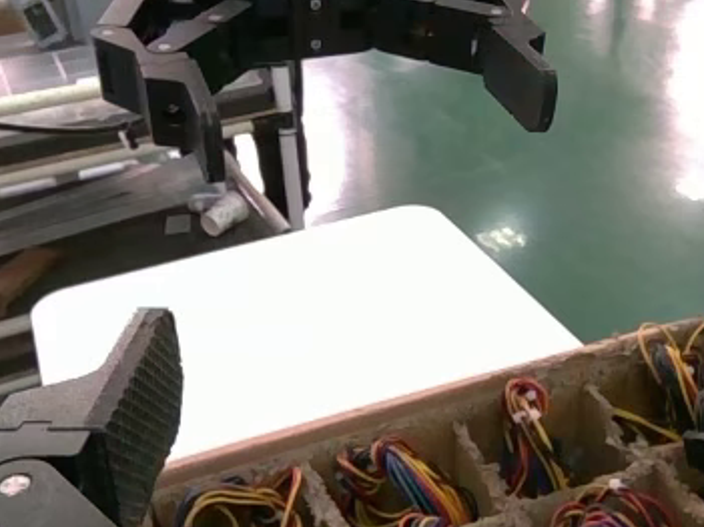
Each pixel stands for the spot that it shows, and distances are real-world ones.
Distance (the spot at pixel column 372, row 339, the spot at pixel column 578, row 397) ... 45 cm
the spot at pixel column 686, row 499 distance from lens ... 46 cm
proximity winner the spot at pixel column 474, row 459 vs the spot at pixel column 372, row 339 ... the spot at pixel column 474, row 459
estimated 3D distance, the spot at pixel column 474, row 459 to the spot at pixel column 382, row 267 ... 61 cm
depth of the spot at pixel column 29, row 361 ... 151 cm
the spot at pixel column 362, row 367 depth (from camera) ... 93 cm
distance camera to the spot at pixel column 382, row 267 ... 109 cm
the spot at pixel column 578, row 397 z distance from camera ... 53 cm
